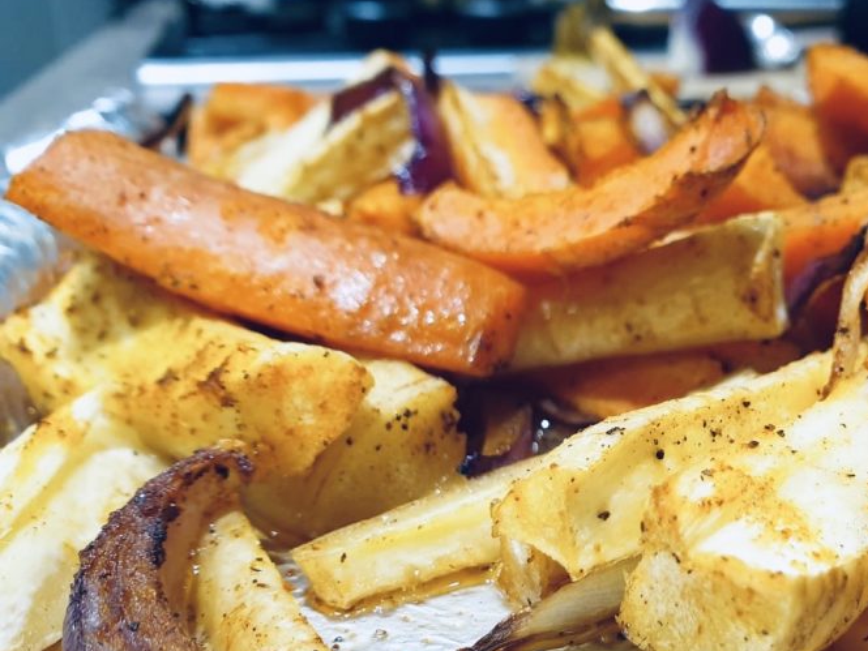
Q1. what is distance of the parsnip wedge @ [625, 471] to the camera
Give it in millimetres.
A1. Around 249 mm.

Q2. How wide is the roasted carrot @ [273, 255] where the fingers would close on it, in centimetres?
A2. Around 2.1 cm.

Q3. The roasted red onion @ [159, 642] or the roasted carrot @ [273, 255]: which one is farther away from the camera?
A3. The roasted carrot.

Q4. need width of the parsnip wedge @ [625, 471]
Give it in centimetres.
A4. Around 1.9 cm.

